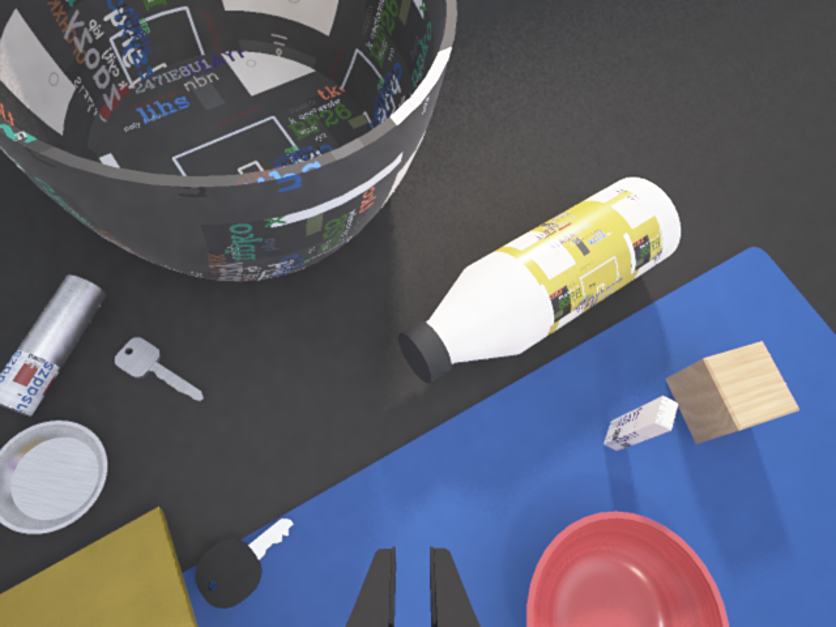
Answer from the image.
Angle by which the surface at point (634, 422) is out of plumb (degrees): 0
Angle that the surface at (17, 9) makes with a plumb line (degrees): 6
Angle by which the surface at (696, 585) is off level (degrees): 61
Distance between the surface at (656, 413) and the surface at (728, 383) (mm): 58
